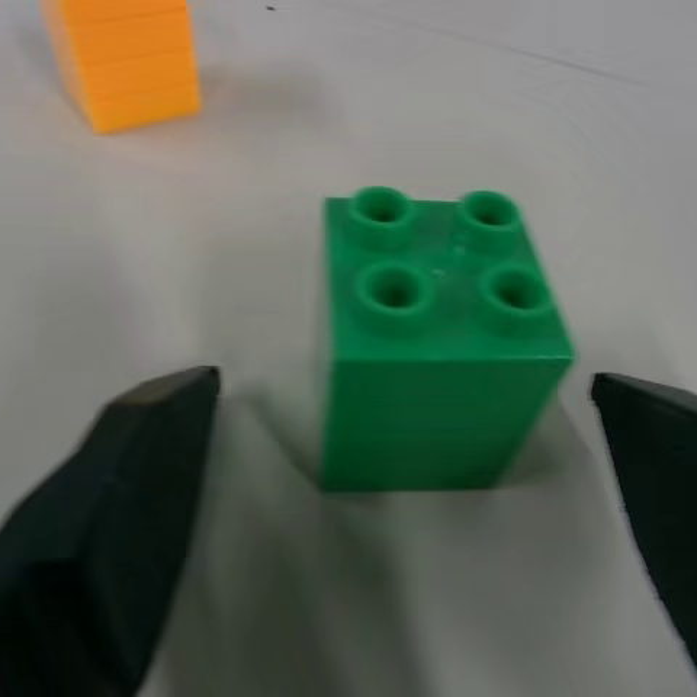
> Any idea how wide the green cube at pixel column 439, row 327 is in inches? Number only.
1.3
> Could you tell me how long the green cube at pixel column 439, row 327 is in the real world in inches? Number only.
1.9
